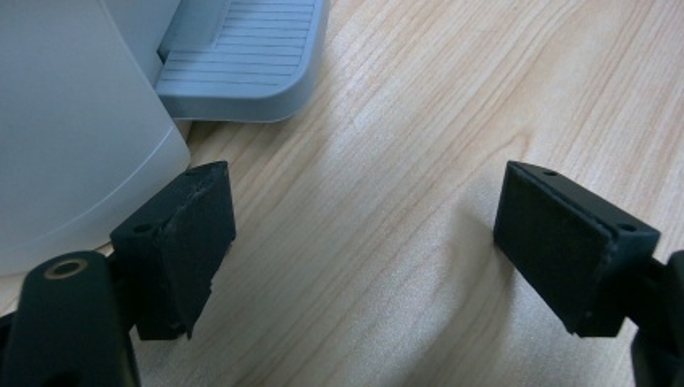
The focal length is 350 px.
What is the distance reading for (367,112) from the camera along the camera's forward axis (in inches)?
4.75

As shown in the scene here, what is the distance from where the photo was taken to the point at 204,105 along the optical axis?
0.087 metres

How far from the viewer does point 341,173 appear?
0.111m

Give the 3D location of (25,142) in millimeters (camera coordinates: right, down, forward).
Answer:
(-56, -9, 61)

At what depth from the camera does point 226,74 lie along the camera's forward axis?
87 mm

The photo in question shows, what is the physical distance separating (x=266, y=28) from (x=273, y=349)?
85 mm

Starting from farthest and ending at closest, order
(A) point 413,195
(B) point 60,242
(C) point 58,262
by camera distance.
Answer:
1. (A) point 413,195
2. (B) point 60,242
3. (C) point 58,262

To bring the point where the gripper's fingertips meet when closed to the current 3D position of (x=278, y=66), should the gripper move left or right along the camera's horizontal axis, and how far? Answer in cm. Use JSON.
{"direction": "left", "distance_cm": 2.1}

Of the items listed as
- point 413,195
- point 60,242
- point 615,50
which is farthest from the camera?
point 615,50

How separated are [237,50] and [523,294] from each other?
0.101 meters

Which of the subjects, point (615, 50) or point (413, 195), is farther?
point (615, 50)

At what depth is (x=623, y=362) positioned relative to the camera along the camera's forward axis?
8.9cm

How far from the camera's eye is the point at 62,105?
62 millimetres

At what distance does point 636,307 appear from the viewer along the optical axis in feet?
0.200

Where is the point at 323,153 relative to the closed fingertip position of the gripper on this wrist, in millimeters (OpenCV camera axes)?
(-11, -8, 6)

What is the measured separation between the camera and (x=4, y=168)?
0.062m

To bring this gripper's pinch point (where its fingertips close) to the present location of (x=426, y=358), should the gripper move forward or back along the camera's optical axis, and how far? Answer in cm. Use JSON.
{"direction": "back", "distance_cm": 1.9}

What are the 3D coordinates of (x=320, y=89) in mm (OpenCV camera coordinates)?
(-8, -37, 125)

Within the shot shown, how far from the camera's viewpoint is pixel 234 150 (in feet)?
0.373

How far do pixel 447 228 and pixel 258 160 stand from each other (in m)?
0.062

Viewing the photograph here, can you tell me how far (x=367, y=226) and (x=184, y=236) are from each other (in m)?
0.052

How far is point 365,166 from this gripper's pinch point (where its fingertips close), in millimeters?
6

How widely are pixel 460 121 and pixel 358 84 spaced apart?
3.8cm

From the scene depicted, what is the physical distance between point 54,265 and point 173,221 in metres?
0.021

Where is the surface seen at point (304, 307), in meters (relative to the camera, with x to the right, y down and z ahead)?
(-0.010, 0.030, 0.094)

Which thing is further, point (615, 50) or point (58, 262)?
point (615, 50)

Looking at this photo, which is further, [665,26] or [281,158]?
[665,26]
